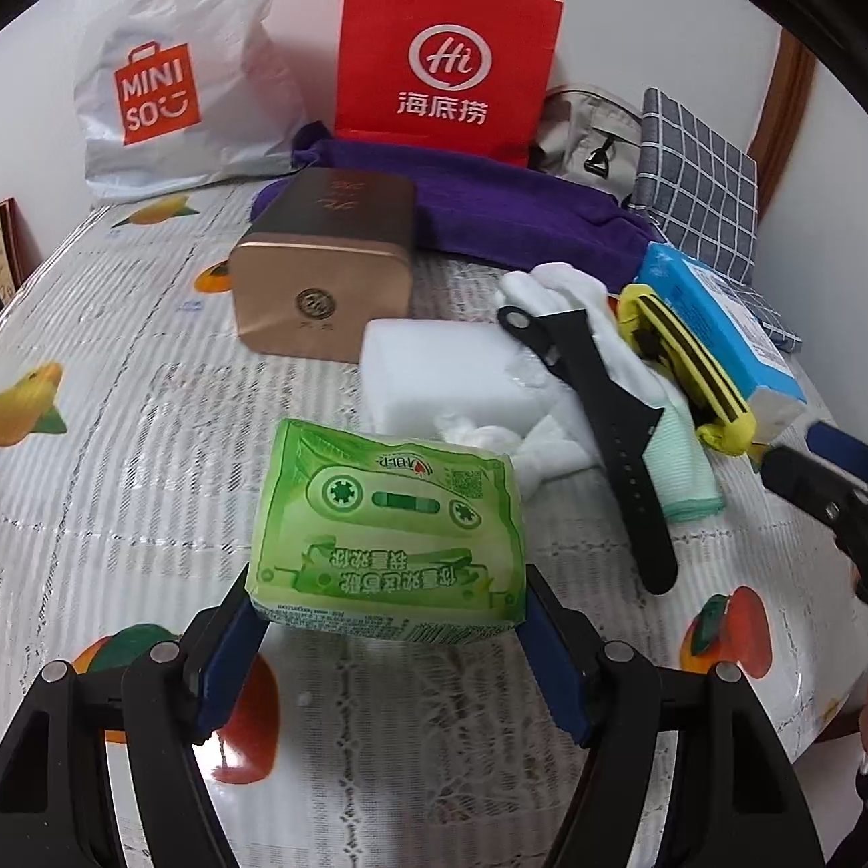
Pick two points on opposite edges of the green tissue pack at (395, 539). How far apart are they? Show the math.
Real size ≈ 7.0 cm
Endpoints: (256, 517), (525, 561)
Size in pixels = √((525 - 256)² + (561 - 517)²) = 273 px
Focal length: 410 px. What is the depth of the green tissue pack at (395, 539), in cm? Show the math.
Depth = focal length × real size / size in pixels = 410 × 7.0 / 273 = 10.5 cm
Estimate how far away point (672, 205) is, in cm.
32.9
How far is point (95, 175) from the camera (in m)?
0.274
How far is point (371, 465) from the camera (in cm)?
10.9
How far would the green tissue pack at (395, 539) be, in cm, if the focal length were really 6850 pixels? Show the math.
Depth = focal length × real size / size in pixels = 6850 × 7.0 / 273 = 175.6 cm
